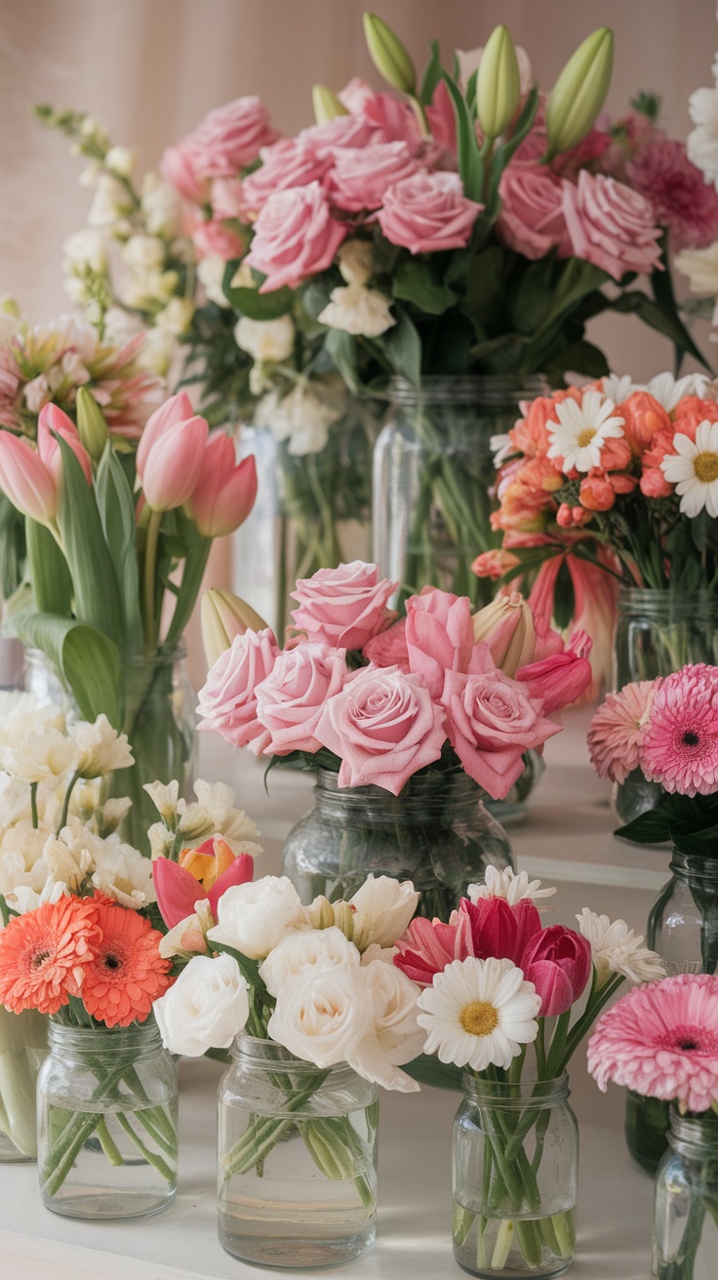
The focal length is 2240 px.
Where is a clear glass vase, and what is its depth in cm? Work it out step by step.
Position in the image: (440, 478)
Edge pixels: (399, 603), (466, 378)
Apparent size = √((466 - 399)² + (603 - 378)²) = 235 px
Real size ≈ 18.3 cm
Depth = focal length · real size / apparent size = 2240 · 18.3 / 235 = 174.4 cm
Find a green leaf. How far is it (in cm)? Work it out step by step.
Position in the image: (86, 550)
Edge pixels: (58, 438), (106, 635)
Apparent size = √((106 - 58)² + (635 - 438)²) = 203 px
Real size ≈ 13.7 cm
Depth = focal length · real size / apparent size = 2240 · 13.7 / 203 = 151.2 cm
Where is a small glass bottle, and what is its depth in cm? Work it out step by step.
Position in the image: (295, 1159)
Edge pixels: (279, 1046), (307, 1266)
Apparent size = √((307 - 279)² + (1266 - 1046)²) = 222 px
Real size ≈ 12.9 cm
Depth = focal length · real size / apparent size = 2240 · 12.9 / 222 = 130.2 cm
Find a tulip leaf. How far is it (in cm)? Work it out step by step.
Position in the image: (120, 540)
Edge pixels: (107, 443), (139, 651)
Apparent size = √((139 - 107)² + (651 - 443)²) = 210 px
Real size ≈ 14.2 cm
Depth = focal length · real size / apparent size = 2240 · 14.2 / 210 = 151.5 cm
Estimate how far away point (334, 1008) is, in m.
1.231
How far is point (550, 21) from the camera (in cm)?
193.1
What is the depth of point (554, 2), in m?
1.926
